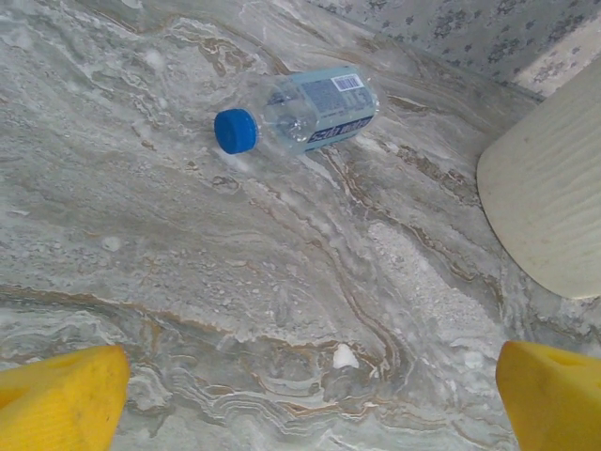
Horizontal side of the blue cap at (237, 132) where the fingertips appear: right
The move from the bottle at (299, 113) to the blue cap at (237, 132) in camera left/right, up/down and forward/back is 2 in left, 1 in down and 1 in back.
